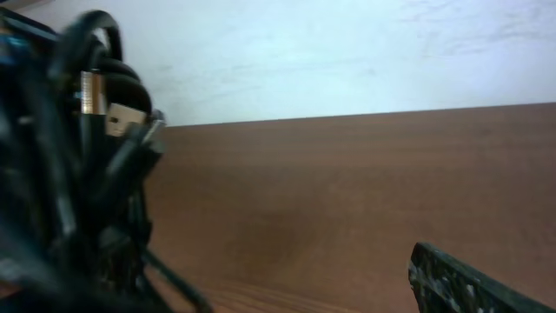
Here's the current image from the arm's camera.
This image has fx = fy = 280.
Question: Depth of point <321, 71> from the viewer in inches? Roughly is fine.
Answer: 22 inches.

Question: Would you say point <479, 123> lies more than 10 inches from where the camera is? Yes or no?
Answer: Yes.

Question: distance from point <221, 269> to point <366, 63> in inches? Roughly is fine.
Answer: 17 inches.

